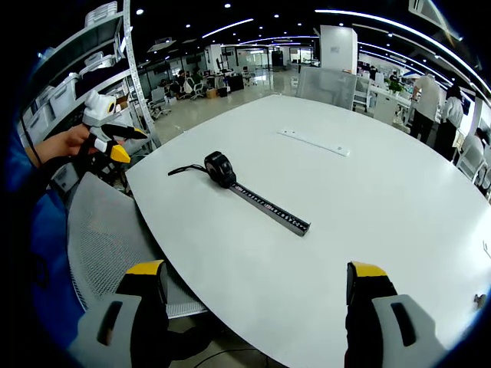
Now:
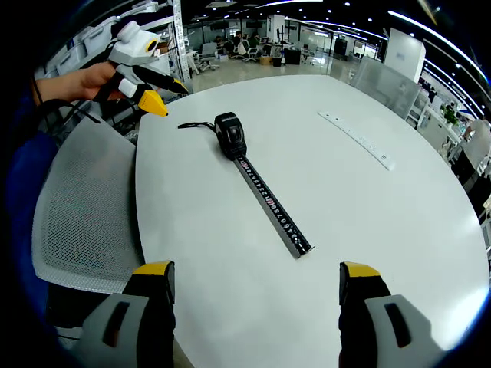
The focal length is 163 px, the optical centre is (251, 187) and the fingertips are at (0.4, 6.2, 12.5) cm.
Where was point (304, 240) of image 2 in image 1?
[302, 222]
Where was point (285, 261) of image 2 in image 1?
[291, 242]
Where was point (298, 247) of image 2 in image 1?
[299, 227]
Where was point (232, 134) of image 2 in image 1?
[224, 168]
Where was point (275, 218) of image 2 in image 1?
[277, 215]
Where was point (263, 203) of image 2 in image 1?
[264, 209]
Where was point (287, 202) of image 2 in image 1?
[279, 203]
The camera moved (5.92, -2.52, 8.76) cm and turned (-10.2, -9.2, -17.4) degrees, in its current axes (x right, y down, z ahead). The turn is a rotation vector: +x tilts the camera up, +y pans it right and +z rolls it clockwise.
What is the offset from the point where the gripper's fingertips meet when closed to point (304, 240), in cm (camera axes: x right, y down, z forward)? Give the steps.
Match in image 1: (302, 222)
Lens distortion: small
Corrected for the turn = (302, 222) rotated by (10.2, 9.2, 17.4) degrees = (321, 212)
Parallax in y = 212 − 240 = -28 px
Pixels from centre = 212 − 187 = 25 px
Depth = (focal length × move down − pixels from centre × move ahead) / parallax = (163 × (-2.52) − 25 × 8.76) / (-28) = (-410.76 − 219) / (-28) = -629.76 / (-28) = 22.5 cm
Right of the camera ≈ 7.8 cm
Down from the camera ≈ 7.8 cm
Offset = (right, down, depth) − fingertips = (7.8, 7.8, 22.5) − (0.4, 6.2, 12.5) = (7.4, 1.6, 10.0) cm
Is that point where the fingertips would close? no
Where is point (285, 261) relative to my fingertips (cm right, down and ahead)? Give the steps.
Match in image 1: (291, 242)
Lens distortion: small
Corrected for the turn = (291, 242) rotated by (10.2, 9.2, 17.4) degrees = (303, 226)
Parallax in y = 226 − 261 = -35 px
Pixels from centre = 226 − 187 = 39 px
Depth = (focal length × move down − pixels from centre × move ahead) / parallax = (163 × (-2.52) − 39 × 8.76) / (-35) = (-410.76 − 341.64) / (-35) = -752.4 / (-35) = 21.5 cm
Right of the camera ≈ 4.8 cm
Down from the camera ≈ 10.6 cm
Offset = (right, down, depth) − fingertips = (4.8, 10.6, 21.5) − (0.4, 6.2, 12.5) = (4.4, 4.4, 9.0) cm
Is that point where the fingertips would close? no
